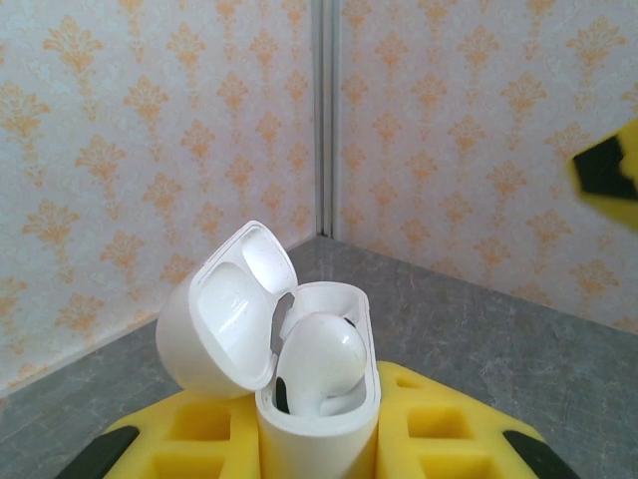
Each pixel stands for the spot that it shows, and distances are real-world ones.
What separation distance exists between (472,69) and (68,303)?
0.642 metres

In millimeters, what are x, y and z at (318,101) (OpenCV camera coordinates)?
(8, -263, 739)

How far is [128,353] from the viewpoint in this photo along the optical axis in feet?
1.582

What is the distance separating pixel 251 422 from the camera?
62mm

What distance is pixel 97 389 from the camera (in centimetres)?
42.9

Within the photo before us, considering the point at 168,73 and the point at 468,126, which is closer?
the point at 168,73

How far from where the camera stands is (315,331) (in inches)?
2.59

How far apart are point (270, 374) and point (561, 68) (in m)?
0.605

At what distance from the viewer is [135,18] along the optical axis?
46.6 cm

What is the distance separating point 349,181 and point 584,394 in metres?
0.516

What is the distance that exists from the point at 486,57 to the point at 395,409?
2.032 feet

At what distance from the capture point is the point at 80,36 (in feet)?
1.405

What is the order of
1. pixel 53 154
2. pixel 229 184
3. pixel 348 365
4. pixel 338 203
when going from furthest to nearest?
pixel 338 203, pixel 229 184, pixel 53 154, pixel 348 365

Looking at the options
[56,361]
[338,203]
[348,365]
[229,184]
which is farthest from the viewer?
[338,203]

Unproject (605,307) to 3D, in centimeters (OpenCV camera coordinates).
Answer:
(42.3, 9.8, 56.4)

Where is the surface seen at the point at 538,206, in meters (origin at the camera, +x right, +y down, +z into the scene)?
(0.334, -0.051, 0.579)

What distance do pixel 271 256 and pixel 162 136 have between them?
19.49 inches

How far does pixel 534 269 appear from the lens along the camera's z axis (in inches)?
24.08

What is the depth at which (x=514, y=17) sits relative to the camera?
523 mm

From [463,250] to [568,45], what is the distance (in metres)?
0.331

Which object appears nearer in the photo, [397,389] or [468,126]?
[397,389]

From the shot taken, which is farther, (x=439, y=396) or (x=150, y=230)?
(x=150, y=230)

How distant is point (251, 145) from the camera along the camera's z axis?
0.655m
